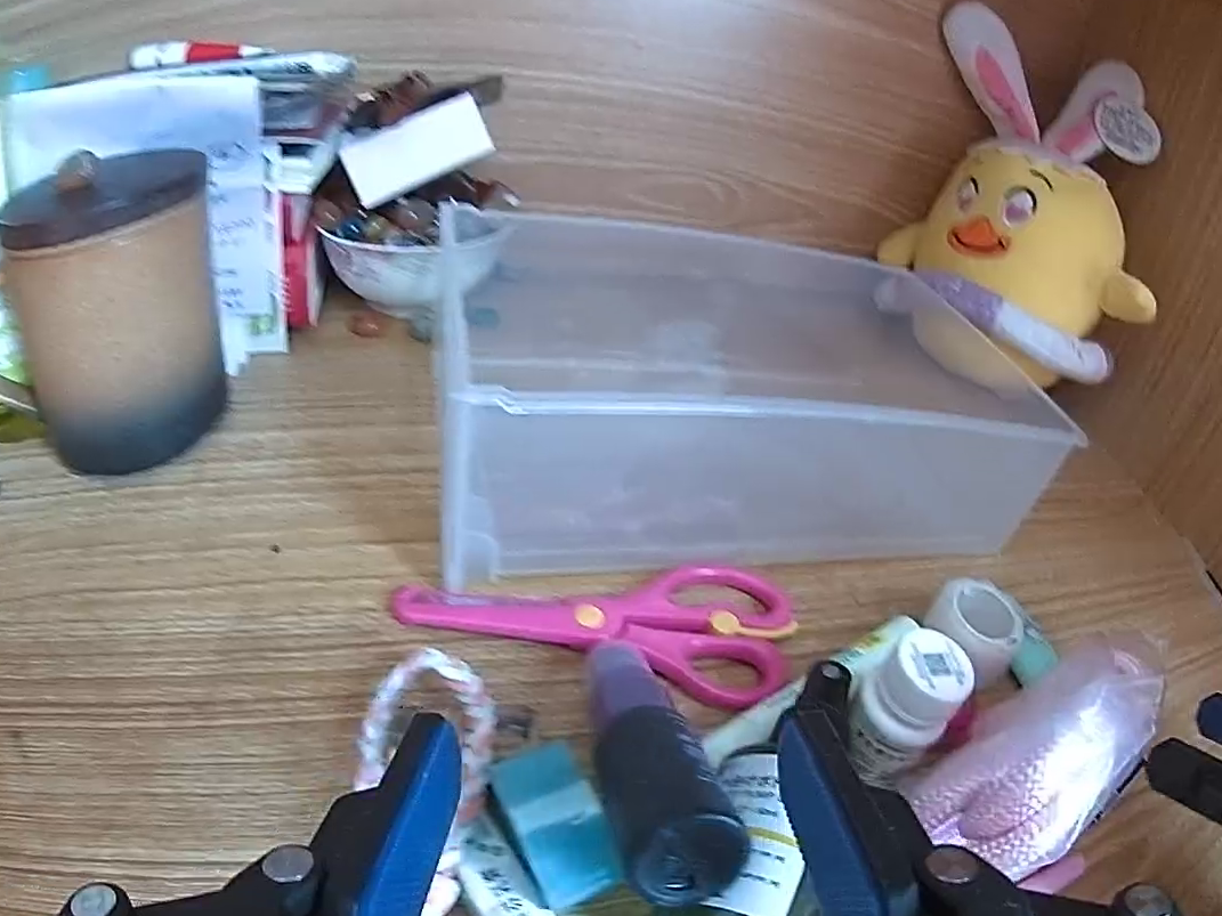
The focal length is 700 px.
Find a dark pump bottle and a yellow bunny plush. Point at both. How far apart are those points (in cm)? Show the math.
Dark pump bottle: at (681, 841), depth ≈ 12.6 cm
Yellow bunny plush: at (1018, 243), depth ≈ 35.2 cm
Difference across the image ≈ 33.8 cm
Depth difference = 35.2 − 12.6 = 22.6 cm
Straight-line distance = √(difference across the image² + depth difference²) = √(33.8² + 22.6²) = 40.7 cm
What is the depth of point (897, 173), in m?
0.44
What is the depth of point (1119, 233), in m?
0.33
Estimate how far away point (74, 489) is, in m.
0.22
